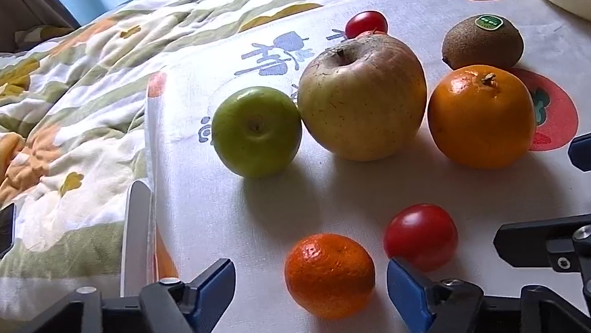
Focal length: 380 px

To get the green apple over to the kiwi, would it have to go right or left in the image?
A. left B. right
B
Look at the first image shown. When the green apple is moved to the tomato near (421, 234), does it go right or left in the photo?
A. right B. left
A
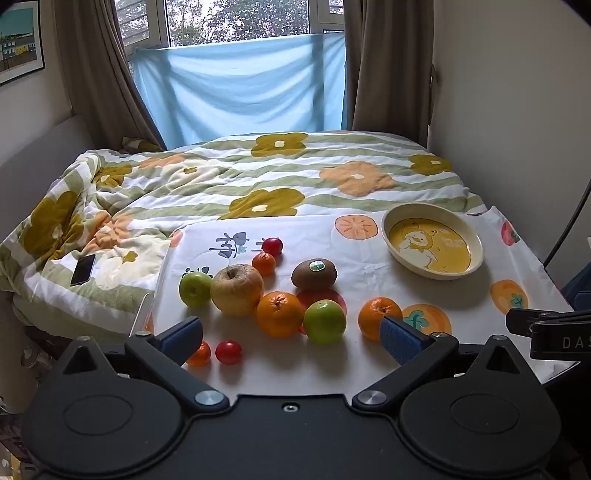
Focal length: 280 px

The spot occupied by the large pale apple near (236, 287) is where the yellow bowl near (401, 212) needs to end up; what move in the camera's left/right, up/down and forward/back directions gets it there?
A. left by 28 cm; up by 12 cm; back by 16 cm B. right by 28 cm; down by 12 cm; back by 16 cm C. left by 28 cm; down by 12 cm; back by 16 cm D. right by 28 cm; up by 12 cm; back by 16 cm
C
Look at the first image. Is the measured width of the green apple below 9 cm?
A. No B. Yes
B
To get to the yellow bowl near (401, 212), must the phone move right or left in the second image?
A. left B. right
B
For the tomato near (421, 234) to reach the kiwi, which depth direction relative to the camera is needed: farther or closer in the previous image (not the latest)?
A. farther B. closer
A
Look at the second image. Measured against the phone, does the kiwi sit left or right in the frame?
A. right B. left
A
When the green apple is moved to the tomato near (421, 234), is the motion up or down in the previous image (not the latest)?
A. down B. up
A
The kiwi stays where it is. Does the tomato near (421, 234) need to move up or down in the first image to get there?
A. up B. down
A
